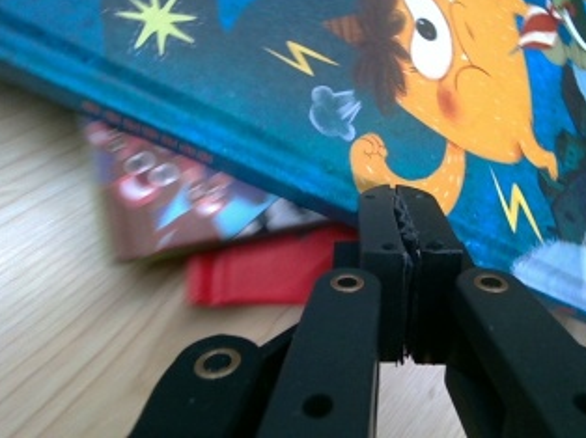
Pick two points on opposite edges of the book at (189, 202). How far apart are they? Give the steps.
True size ≈ 2.3 cm
Opposite edges: (168, 254), (205, 166)
Size in the image = √((205 - 168)² + (254 - 166)²) = 95 px
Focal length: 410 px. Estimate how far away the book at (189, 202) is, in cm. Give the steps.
Depth = focal length · true size / size in the image = 410 · 2.3 / 95 = 9.9 cm
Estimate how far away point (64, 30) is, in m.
0.081
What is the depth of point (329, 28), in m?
0.112
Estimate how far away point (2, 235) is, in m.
0.095
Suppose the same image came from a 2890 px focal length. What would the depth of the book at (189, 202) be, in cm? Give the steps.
Depth = focal length · true size / size in the image = 2890 · 2.3 / 95 = 70.0 cm
